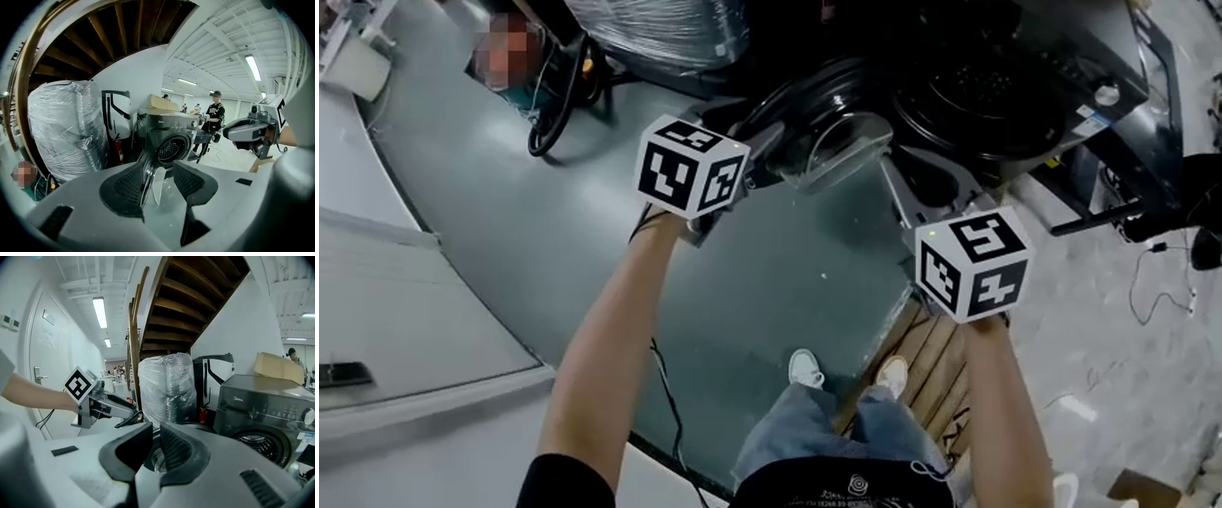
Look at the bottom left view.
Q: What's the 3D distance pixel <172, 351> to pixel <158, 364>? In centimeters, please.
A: 119.0 centimeters
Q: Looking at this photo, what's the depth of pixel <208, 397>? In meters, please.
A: 1.166 meters
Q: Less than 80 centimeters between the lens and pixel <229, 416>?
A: yes
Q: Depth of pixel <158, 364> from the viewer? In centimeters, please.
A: 78.7 centimeters
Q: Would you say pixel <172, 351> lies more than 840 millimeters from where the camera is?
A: yes
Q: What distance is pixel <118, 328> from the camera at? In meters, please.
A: 2.460 meters
